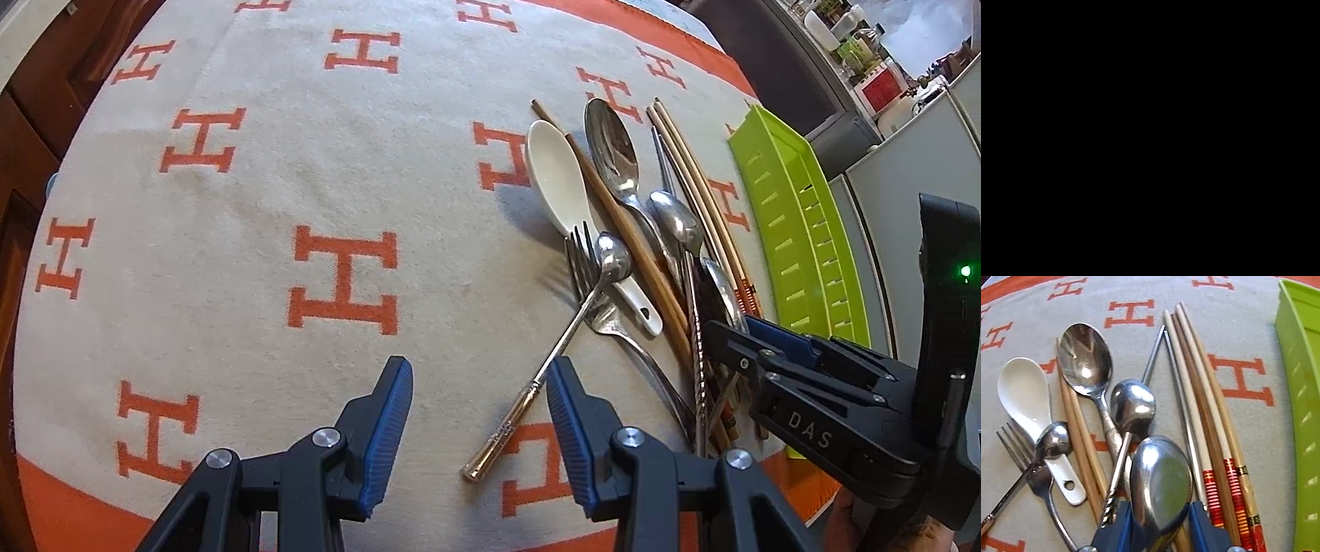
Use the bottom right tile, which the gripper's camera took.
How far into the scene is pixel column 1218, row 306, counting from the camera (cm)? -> 20.8cm
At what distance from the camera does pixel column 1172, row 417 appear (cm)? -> 15.6cm
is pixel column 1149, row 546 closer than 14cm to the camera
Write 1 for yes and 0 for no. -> 1
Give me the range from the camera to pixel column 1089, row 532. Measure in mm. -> 126mm
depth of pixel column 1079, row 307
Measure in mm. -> 230mm
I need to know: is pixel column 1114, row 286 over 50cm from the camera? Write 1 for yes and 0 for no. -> 0
